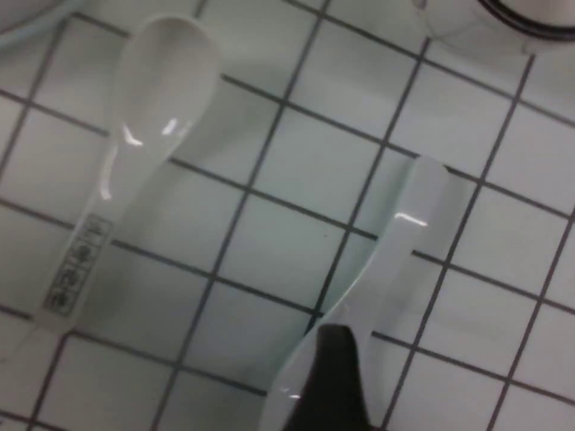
A straight line from the surface at (65,219) to the surface at (211,243) would be 0.06 m long.
By my estimate, the surface at (76,264) is 0.22 m from the camera.
The depth of the surface at (62,187) is 0.23 m.
In this image, the depth of the surface at (230,324) is roughly 0.24 m.
By my estimate, the surface at (329,255) is 0.24 m from the camera.
